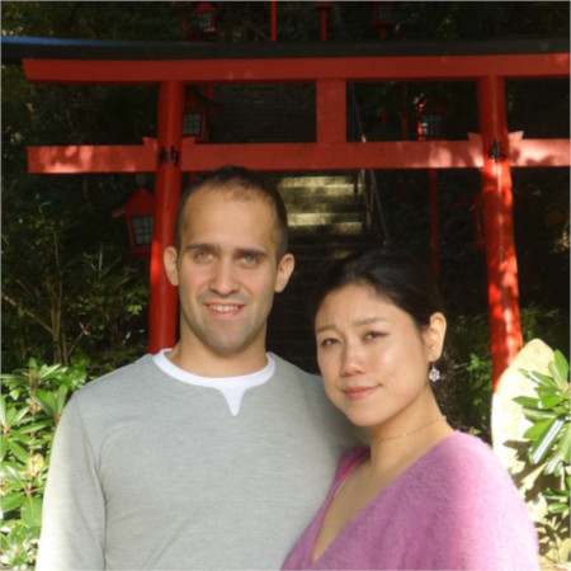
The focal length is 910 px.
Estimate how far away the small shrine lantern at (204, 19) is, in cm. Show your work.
Edge pixels: (204, 1), (205, 33)
Physical size ≈ 40.5 cm
Size in pixels = √((205 − 204)² + (33 − 1)²) = 32 px
Depth = focal length × physical size ÷ size in pixels = 910 × 40.5 ÷ 32 = 1151.7 cm
